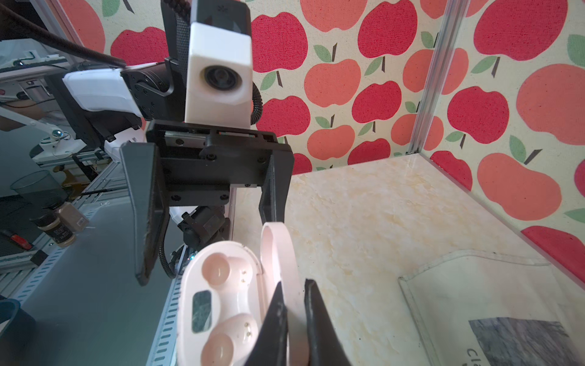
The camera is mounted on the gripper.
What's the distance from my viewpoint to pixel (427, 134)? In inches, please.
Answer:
31.0 in
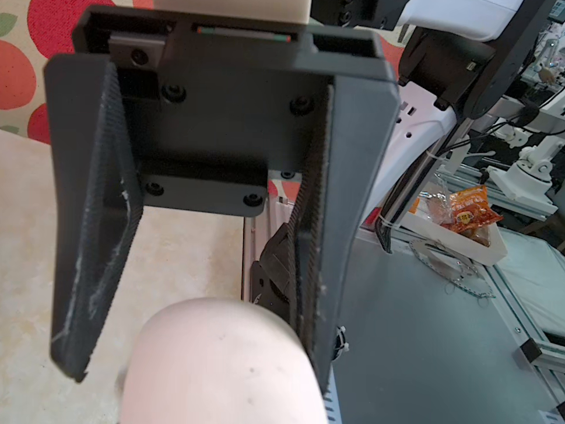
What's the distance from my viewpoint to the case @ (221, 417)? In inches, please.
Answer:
2.7 in
